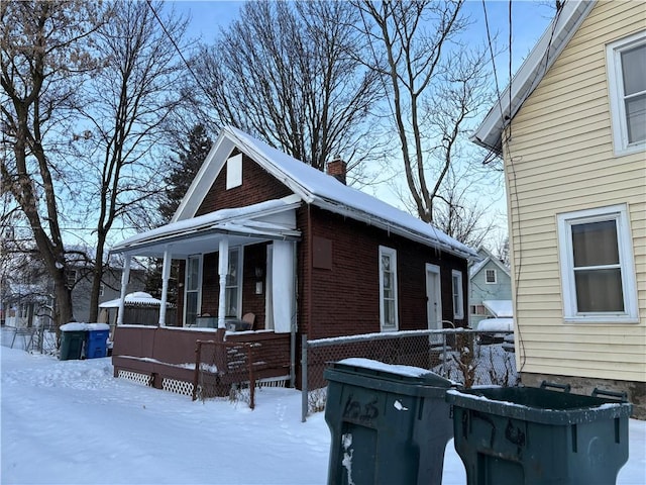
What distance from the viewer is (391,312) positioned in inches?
467

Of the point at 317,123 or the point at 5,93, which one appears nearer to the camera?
the point at 5,93

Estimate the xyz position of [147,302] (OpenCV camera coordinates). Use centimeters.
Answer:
(-923, 316, 2364)

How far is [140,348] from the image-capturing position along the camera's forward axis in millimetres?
10133

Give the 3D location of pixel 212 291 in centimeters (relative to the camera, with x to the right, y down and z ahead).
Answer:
(-290, 128, 1176)

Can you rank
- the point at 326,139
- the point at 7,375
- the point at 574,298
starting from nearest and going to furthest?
1. the point at 574,298
2. the point at 7,375
3. the point at 326,139

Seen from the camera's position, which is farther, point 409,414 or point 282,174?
point 282,174

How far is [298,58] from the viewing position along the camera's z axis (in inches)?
966

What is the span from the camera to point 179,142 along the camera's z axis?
2480 cm

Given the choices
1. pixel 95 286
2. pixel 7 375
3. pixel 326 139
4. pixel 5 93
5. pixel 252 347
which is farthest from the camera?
pixel 326 139

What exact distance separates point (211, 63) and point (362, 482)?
84.6ft

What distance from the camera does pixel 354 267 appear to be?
10.5 meters

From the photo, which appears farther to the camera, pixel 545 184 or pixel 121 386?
pixel 121 386

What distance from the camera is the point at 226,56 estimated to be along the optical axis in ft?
82.4

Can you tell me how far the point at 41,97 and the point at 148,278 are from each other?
1249 cm

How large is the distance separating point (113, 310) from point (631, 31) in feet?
116

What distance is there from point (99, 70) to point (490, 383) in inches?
635

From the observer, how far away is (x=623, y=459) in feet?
8.96

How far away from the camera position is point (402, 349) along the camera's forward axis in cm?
1147

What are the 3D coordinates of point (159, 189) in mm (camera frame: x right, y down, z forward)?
(-7499, -2438, 20641)

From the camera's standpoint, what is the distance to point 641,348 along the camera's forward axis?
6.24m

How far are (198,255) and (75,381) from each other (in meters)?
4.12

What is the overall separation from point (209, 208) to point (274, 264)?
13.9 feet
